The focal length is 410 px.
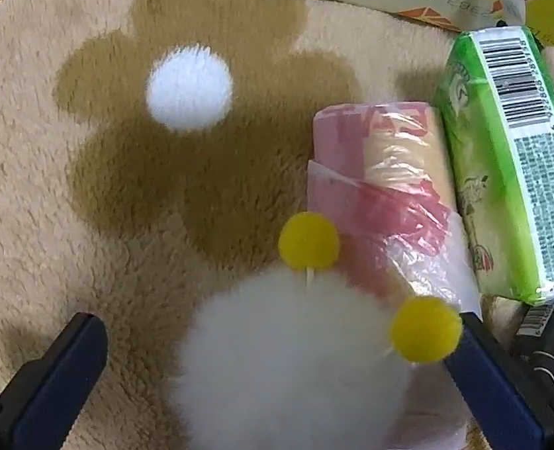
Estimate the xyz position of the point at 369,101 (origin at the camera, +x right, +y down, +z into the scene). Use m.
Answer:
(0.034, -0.045, 0.143)

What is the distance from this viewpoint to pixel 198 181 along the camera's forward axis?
133mm

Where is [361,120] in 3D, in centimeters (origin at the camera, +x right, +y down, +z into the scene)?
(2.7, -3.3, 12.4)

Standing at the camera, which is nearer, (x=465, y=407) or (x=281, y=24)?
(x=465, y=407)

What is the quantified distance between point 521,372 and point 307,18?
0.14m

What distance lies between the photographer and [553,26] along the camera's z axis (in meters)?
0.12

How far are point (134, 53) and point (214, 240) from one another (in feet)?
0.26

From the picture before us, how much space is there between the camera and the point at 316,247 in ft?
0.35

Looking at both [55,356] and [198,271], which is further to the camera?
[198,271]

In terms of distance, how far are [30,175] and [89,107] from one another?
33 mm

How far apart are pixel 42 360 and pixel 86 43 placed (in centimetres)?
12.4

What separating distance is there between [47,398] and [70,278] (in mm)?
59

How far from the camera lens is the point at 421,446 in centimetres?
10.5

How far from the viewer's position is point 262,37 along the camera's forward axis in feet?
0.48

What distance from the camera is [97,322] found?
0.10 m

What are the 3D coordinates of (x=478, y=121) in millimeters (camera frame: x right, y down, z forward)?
(55, -27, 99)

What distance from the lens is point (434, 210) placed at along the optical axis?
11.5cm

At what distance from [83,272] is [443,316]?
0.11 metres

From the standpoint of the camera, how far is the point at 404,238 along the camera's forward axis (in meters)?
0.11

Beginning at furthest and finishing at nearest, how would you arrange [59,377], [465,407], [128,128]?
[128,128] → [465,407] → [59,377]

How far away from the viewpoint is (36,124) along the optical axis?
132mm

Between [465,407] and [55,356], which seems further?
[465,407]

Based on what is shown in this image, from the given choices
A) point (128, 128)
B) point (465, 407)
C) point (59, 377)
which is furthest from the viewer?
point (128, 128)
